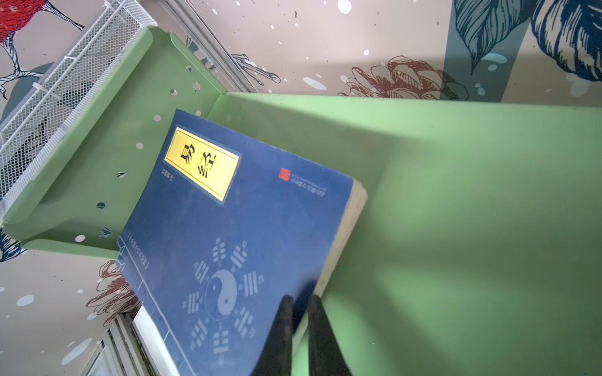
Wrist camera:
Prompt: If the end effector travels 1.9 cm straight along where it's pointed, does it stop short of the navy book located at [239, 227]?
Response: Yes.

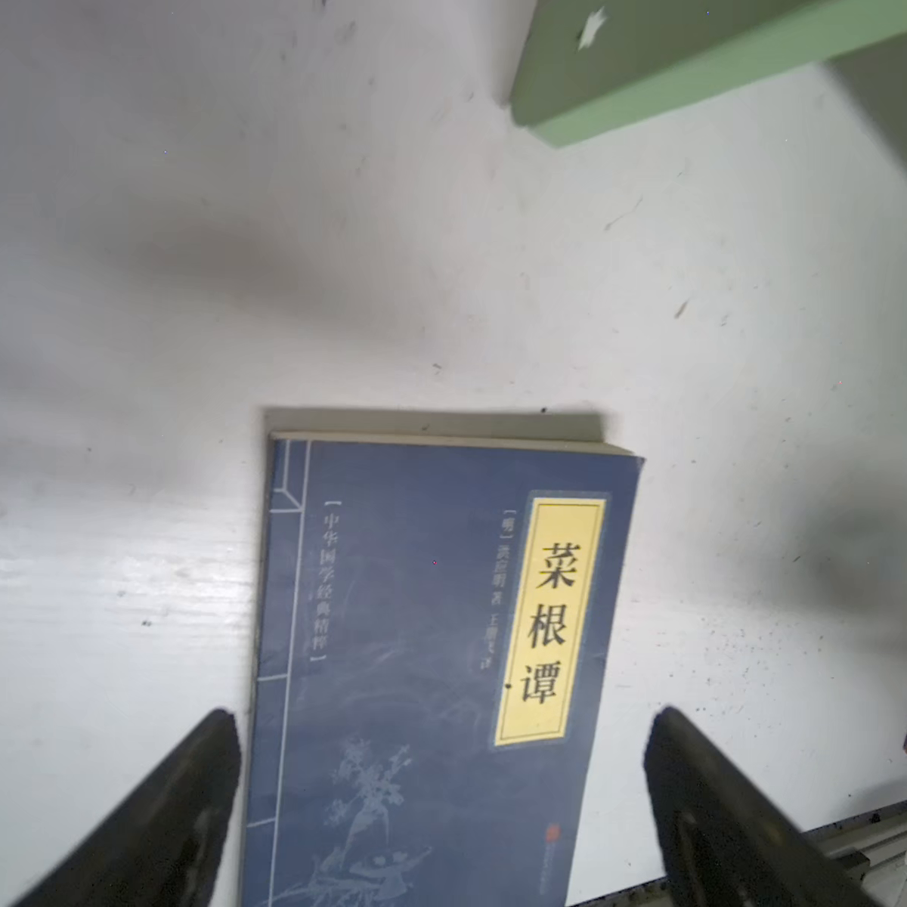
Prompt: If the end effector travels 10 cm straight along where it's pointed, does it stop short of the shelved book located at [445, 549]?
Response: No.

